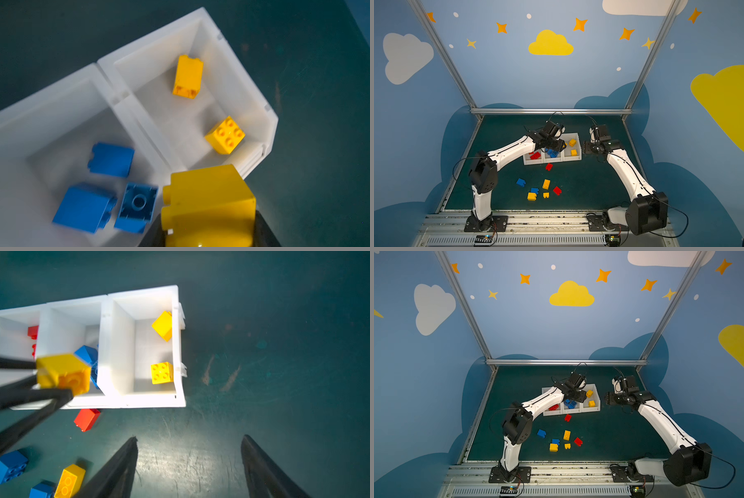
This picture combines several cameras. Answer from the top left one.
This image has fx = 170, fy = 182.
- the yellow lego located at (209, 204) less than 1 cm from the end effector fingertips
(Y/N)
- N
